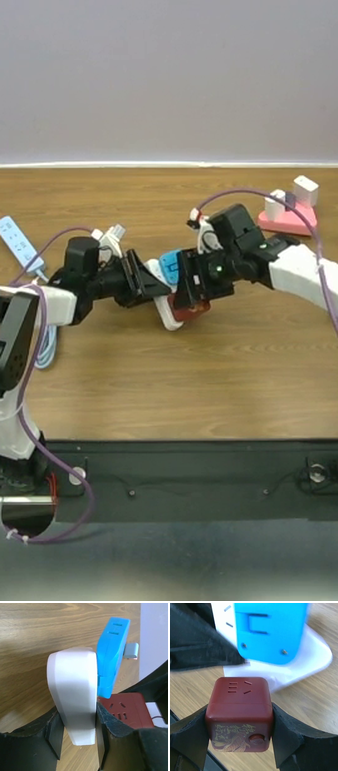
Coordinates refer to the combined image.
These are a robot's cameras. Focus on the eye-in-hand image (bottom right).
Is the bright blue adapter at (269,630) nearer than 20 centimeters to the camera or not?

Yes

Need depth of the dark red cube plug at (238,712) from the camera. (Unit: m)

0.108 meters from the camera.

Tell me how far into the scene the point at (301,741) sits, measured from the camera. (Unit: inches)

2.4 inches or so.

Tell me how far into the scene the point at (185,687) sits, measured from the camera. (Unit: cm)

The depth is 31.4 centimeters.

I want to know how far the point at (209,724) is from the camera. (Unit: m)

About 0.106 meters from the camera.

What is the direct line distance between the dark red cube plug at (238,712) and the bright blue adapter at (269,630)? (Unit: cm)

Approximately 6.7 centimeters.

